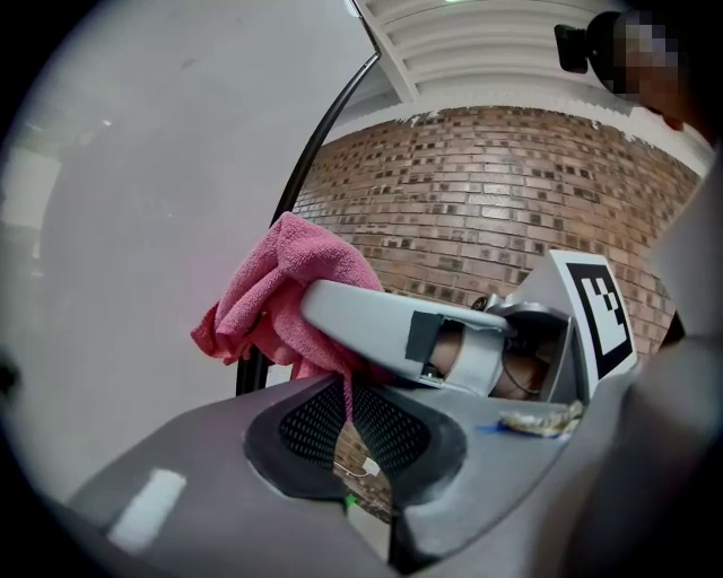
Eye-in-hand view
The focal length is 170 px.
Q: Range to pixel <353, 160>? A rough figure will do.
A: Approx. 101 centimeters.
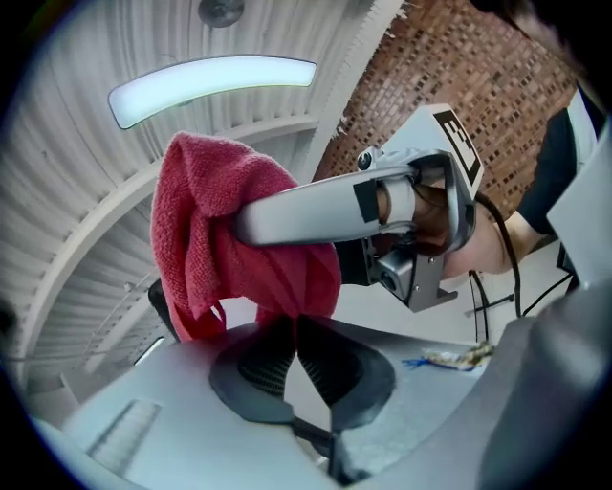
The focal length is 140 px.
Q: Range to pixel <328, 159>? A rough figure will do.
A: Approx. 147 centimeters.
